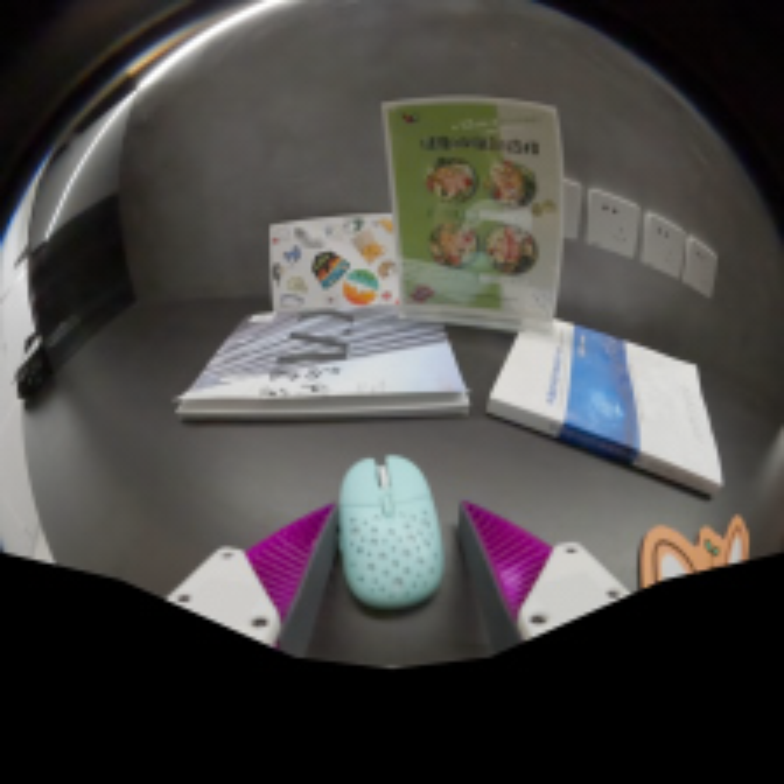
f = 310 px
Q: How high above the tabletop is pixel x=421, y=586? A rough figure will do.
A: Its height is 39 millimetres.
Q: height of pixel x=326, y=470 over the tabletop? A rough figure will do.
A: Its height is 0 millimetres.
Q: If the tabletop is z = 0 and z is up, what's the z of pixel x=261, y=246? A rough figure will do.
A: It's 106 millimetres up.
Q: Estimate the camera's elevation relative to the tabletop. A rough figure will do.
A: The camera is at 191 millimetres.
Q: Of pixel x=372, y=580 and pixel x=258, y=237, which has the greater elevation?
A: It's pixel x=258, y=237.
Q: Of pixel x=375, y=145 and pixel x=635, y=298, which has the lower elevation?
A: Pixel x=635, y=298 is lower.
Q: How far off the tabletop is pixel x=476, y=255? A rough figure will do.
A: It's 109 millimetres up.
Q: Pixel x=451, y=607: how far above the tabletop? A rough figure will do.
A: Its height is 0 millimetres.
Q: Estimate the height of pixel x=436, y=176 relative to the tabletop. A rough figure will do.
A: It's 209 millimetres up.
